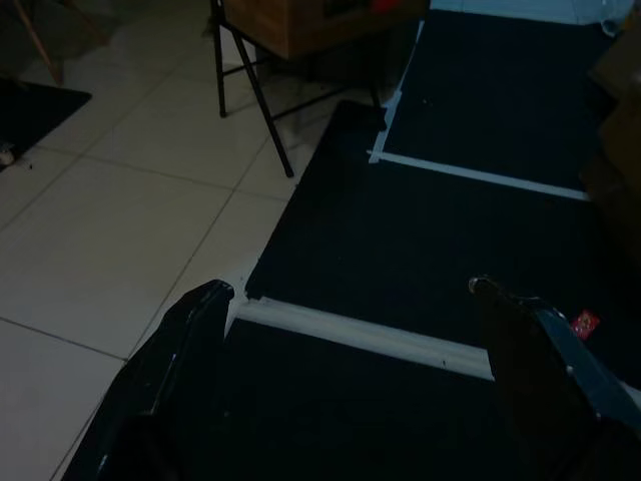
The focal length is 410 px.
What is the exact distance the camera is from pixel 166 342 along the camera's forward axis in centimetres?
7.8

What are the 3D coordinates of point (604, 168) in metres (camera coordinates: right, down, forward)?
(0.756, -0.193, 1.116)

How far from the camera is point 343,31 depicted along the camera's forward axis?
963mm

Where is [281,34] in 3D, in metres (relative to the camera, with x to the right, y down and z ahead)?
(-0.093, -0.443, 0.888)

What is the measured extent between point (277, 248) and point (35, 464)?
2.142ft

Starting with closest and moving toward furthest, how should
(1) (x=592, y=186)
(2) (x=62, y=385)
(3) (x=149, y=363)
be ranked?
1. (3) (x=149, y=363)
2. (2) (x=62, y=385)
3. (1) (x=592, y=186)

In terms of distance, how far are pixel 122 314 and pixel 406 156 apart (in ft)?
3.013

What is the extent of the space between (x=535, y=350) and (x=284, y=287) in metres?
0.925

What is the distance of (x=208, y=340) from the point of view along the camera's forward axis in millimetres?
90

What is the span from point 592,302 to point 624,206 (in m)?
0.278

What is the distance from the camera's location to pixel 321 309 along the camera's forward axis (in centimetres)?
94.5

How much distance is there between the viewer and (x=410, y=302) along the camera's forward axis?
95.5 centimetres

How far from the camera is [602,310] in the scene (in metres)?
0.949

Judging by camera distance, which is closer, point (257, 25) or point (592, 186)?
point (257, 25)

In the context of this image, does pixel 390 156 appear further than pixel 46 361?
Yes

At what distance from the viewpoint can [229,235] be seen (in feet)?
3.636

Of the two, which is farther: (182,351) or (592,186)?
(592,186)

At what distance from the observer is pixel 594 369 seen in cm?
7.0

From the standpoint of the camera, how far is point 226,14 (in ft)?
3.387

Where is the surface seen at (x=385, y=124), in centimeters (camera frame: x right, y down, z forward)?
(20.6, -39.6, 142.0)

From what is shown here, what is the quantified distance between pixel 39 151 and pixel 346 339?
1203 mm

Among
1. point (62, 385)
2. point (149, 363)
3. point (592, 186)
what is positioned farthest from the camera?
point (592, 186)
